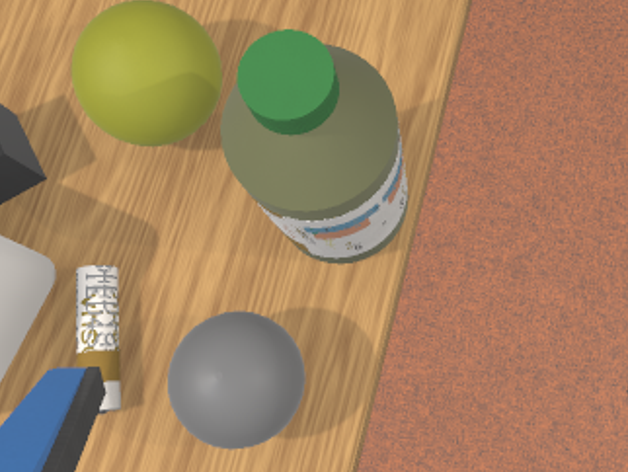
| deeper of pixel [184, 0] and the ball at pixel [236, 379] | pixel [184, 0] |
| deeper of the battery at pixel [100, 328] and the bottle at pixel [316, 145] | the battery |
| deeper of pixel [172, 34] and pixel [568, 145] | pixel [568, 145] |
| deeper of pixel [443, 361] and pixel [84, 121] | pixel [443, 361] |
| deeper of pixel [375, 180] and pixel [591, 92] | pixel [591, 92] |
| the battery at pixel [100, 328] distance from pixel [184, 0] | 17 cm |
